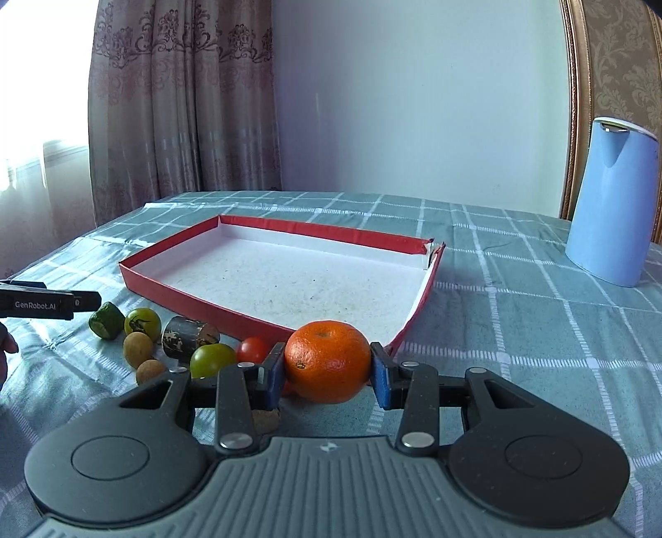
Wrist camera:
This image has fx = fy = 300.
the shallow red cardboard box @ (265,331) camera depth (metres)	0.215
true distance the shallow red cardboard box @ (265,331) to the mandarin @ (327,360) (metres)	0.109
farther item, the mandarin @ (327,360) vs the small fruits @ (143,325)	small fruits
depth at the counter @ (517,315) (metres)	0.256
